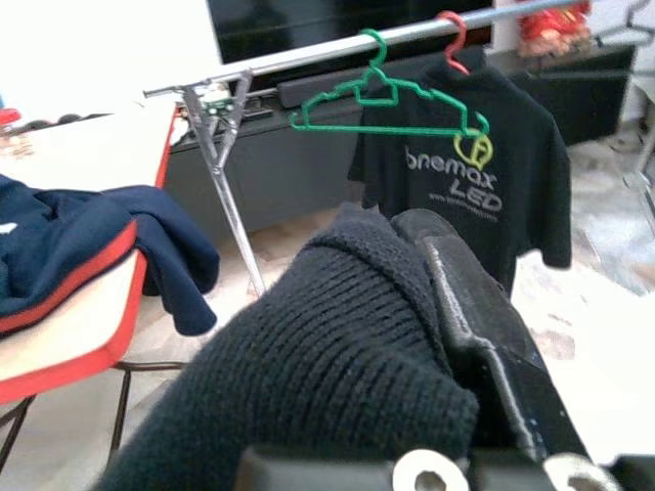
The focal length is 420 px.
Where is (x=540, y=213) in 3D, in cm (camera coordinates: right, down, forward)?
(37.8, -5.0, 73.1)

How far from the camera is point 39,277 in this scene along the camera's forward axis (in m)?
0.30

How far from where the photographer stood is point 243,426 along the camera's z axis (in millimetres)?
68

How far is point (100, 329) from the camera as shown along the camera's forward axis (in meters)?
0.30

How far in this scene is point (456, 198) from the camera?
792mm

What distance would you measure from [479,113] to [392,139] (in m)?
0.18

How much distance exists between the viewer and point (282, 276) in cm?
7.0

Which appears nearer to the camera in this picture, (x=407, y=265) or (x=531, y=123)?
(x=407, y=265)

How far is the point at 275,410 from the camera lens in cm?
6.8

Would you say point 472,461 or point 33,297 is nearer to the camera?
point 472,461

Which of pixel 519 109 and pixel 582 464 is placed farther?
pixel 519 109

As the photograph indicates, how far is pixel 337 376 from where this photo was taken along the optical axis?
68 millimetres

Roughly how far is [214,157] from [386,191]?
37.2 cm

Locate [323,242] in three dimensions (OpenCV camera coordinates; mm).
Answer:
(-1, 0, 68)

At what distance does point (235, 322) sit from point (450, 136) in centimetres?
73.1

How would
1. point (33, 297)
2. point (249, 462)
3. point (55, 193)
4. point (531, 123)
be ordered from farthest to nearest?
point (531, 123), point (55, 193), point (33, 297), point (249, 462)

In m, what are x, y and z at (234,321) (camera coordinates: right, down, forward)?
(-0.017, 0.014, 0.074)

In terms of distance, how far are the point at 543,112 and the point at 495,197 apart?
0.534 ft

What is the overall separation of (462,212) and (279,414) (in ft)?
2.57

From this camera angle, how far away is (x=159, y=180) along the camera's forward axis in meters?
0.70

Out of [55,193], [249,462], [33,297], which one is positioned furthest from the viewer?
[55,193]

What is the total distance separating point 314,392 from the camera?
0.07 metres
